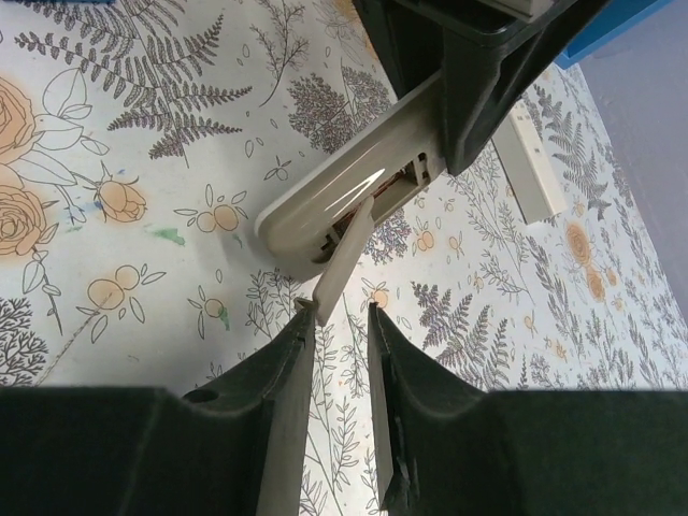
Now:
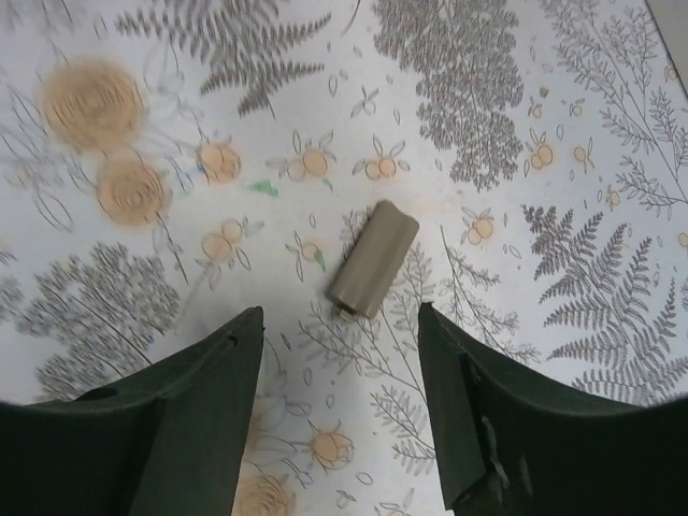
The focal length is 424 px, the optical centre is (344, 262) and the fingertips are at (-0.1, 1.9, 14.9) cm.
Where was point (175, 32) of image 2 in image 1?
[88, 63]
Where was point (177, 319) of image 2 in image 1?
[39, 377]
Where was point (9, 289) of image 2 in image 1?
out of view
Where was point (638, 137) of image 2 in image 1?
[492, 235]
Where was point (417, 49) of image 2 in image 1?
[326, 133]
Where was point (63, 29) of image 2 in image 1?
out of view
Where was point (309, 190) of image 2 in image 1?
[217, 244]
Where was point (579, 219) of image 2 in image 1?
[455, 298]
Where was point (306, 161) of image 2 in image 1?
[217, 215]
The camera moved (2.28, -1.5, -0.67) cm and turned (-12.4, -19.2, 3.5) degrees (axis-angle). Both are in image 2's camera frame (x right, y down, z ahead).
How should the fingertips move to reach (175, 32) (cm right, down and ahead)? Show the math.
Same point in image 1: (88, 63)
Lens distortion: small
Corrected for the turn = (88, 63) rotated by (12.4, 19.2, -3.5) degrees = (223, -12)
Parallax in x = 223 - 175 = 48 px
Pixels from centre = 223 - 344 = -121 px
Depth = (focal length · move right - pixels from centre · move ahead) / parallax = (424 · 2.28 - (-121) · (-0.67)) / 48 = (966.72 - 81.07) / 48 = 885.65 / 48 = 18.5 cm
Right of the camera ≈ -7.5 cm
Down from the camera ≈ -10.2 cm
Offset = (right, down, depth) - fingertips = (-7.5, -10.2, 18.5) - (-0.1, 1.9, 14.9) = (-7.4, -12.1, 3.6) cm
Would closing now pinch that exact spot? no
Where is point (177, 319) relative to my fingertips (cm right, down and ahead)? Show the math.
Same point in image 1: (39, 377)
Lens distortion: small
Corrected for the turn = (39, 377) rotated by (12.4, 19.2, -3.5) degrees = (228, 283)
Parallax in x = 228 - 177 = 51 px
Pixels from centre = 228 - 344 = -116 px
Depth = (focal length · move right - pixels from centre · move ahead) / parallax = (424 · 2.28 - (-116) · (-0.67)) / 51 = (966.72 - 77.72) / 51 = 889 / 51 = 17.4 cm
Right of the camera = (x - centre x) · depth / focal length = (177 - 344) · 17.4 / 424 = -6.9 cm
Down from the camera = (y - centre y) · depth / focal length = (319 - 262) · 17.4 / 424 = 2.3 cm
Offset = (right, down, depth) - fingertips = (-6.9, 2.3, 17.4) - (-0.1, 1.9, 14.9) = (-6.8, 0.4, 2.5) cm
Would closing now pinch that exact spot? no
